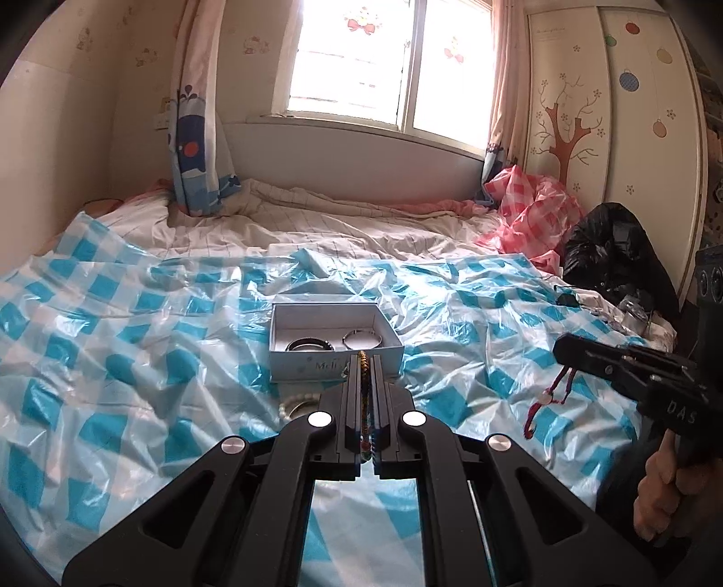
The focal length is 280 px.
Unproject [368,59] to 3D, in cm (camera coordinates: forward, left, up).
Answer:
(110.8, -4.7, 126.0)

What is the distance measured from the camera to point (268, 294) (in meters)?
0.567

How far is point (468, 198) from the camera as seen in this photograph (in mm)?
1434

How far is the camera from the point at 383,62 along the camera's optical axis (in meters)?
1.135

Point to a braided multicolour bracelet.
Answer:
(363, 367)

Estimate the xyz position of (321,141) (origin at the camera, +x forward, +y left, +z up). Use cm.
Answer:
(106.9, 16.3, 65.7)

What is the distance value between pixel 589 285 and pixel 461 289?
55.3 cm

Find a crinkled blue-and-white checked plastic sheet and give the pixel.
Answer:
[135, 343]

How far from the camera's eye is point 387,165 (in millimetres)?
1211

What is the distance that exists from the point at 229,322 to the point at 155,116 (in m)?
1.068

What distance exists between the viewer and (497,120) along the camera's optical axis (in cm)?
117.3

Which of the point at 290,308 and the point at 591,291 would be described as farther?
the point at 591,291

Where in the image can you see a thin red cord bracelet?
(546,397)

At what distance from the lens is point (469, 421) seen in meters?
0.303

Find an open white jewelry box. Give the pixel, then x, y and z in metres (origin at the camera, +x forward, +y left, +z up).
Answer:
(307, 365), at (0.339, 0.066, -0.090)

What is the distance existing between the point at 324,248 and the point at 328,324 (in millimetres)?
330

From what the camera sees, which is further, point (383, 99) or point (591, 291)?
point (383, 99)

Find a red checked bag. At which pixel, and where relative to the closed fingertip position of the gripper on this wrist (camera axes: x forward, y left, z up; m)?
(532,211), offset (0.914, -0.783, 0.405)

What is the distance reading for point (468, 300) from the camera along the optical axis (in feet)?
1.871

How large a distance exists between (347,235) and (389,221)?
1.121ft

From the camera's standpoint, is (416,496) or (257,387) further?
(257,387)

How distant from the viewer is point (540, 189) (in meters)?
1.122

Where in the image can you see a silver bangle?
(361, 337)
